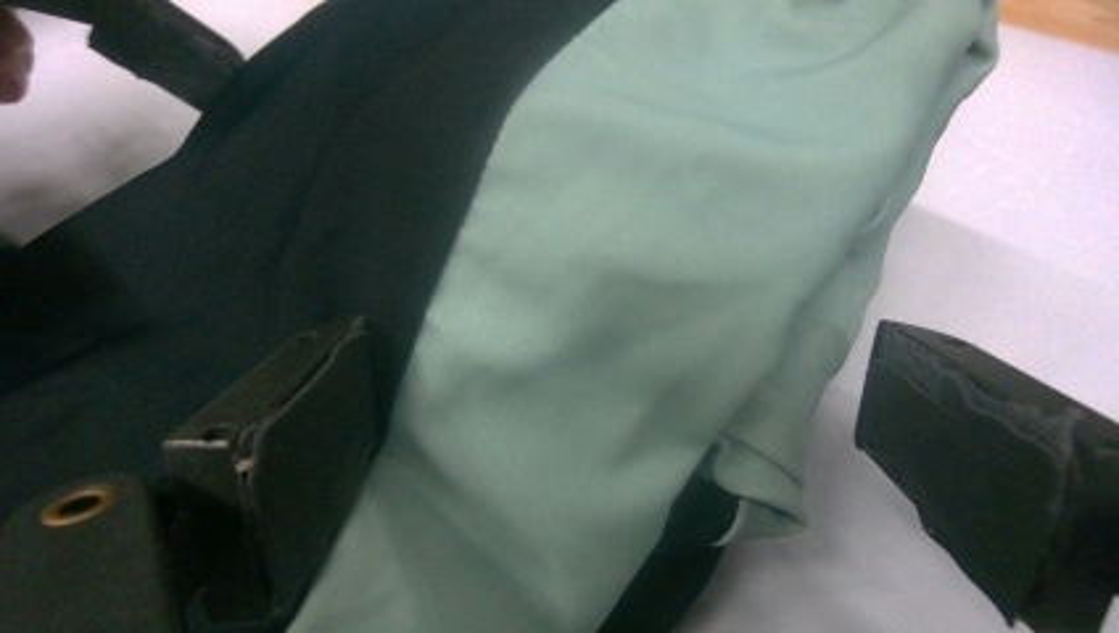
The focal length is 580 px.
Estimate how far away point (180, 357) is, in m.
0.109
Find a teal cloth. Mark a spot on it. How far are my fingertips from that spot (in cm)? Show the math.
Where the fingertips would meet: at (603, 349), depth ≈ 11.2 cm
Teal cloth: at (721, 133), depth ≈ 9.1 cm
Ahead = object depth - fingertip depth = 9.1 - 11.2 = -2.1 cm
Right of the fingertips ≈ 1.7 cm
Down from the fingertips ≈ -3.6 cm
Total distance = √(ahead² + right² + down²) = √((-2.1)² + 1.7² + (-3.6)²) = 4.5 cm
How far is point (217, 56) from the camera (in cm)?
17.3
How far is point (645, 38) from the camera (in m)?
0.104
